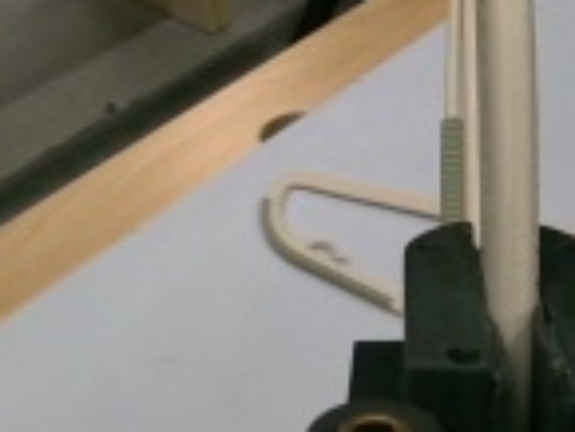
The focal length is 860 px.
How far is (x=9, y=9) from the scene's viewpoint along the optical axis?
81.21 inches

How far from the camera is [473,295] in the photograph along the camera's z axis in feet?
0.286

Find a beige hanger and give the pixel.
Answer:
(501, 9)

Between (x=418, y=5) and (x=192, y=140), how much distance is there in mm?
237

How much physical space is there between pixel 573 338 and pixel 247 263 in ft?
1.407

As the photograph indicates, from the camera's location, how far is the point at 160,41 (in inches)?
73.89

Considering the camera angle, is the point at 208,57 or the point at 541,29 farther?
the point at 208,57

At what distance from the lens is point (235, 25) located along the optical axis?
6.202 ft

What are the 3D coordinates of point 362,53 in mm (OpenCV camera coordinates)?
(61, -128, 682)

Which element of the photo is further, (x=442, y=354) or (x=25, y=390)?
(x=25, y=390)

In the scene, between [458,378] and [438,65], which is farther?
[438,65]

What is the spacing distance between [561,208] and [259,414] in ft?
0.711

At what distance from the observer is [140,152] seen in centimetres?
62.8

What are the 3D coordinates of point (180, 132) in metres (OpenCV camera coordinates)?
(-0.074, -0.059, 0.637)

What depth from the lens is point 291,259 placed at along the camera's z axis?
49.7 centimetres

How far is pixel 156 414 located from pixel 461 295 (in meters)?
0.368

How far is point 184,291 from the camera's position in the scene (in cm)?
49.5

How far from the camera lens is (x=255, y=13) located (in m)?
1.915
